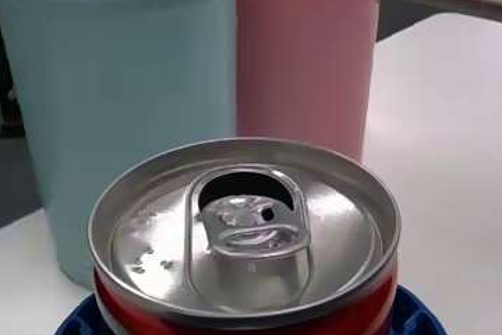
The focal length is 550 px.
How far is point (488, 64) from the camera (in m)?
0.78
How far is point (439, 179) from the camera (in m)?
0.53
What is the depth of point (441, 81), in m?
0.73
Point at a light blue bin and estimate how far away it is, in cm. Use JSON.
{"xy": [103, 63], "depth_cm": 30.7}
